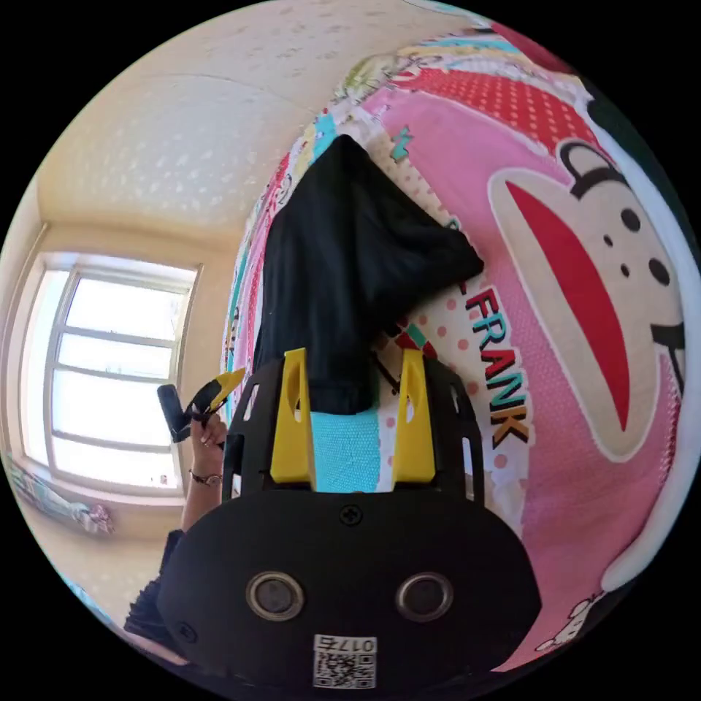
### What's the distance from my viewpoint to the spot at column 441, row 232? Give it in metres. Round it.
~0.11 metres

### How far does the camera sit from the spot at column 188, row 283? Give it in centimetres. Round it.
~124 centimetres

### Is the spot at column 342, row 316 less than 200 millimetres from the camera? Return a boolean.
true

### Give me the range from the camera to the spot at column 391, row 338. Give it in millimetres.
~160 millimetres

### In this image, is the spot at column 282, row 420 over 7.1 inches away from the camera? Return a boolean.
false

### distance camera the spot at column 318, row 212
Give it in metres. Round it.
~0.19 metres

